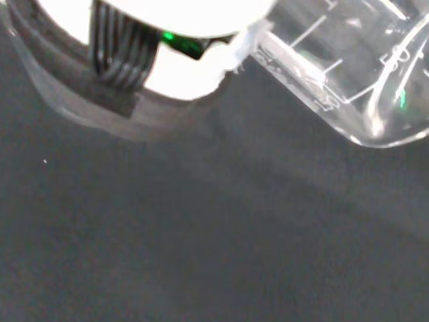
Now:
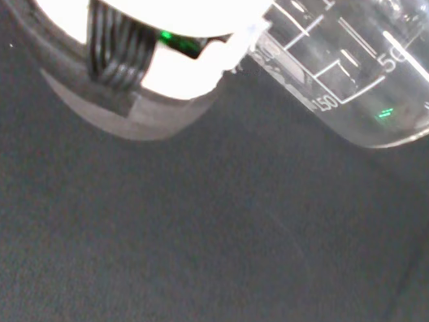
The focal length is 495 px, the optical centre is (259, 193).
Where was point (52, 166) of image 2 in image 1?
[81, 275]
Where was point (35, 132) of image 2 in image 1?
[65, 242]
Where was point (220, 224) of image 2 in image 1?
out of view
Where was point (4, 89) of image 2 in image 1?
[38, 202]
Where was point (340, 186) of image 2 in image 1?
[400, 279]
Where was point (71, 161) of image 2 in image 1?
[100, 269]
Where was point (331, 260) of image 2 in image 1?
out of view
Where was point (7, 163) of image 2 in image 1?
[37, 275]
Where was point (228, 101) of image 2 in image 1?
[261, 196]
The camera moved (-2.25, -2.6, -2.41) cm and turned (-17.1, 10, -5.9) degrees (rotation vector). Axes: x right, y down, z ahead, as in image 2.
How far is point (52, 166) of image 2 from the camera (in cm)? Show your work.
Same point in image 1: (81, 275)
Lens distortion: small
Without the rotation = (81, 275) rotated by (17.1, -10, 5.9) degrees = (-25, 101)
Parallax in x = -25 - 52 = -77 px
Pixels from centre = -25 - 259 = -284 px
Depth = (focal length * move right - pixels from centre * move ahead) / parallax = (495 * (-2.25) - (-284) * (-2.41)) / (-77) = (-1113.75 - 684.44) / (-77) = -1798.19 / (-77) = 23.4 cm
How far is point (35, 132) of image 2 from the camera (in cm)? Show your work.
Same point in image 1: (65, 242)
Lens distortion: small
Without the rotation = (65, 242) rotated by (17.1, -10, 5.9) degrees = (-46, 63)
Parallax in x = -46 - 35 = -81 px
Pixels from centre = -46 - 259 = -305 px
Depth = (focal length * move right - pixels from centre * move ahead) / parallax = (495 * (-2.25) - (-305) * (-2.41)) / (-81) = (-1113.75 - 735.05) / (-81) = -1848.8 / (-81) = 22.8 cm
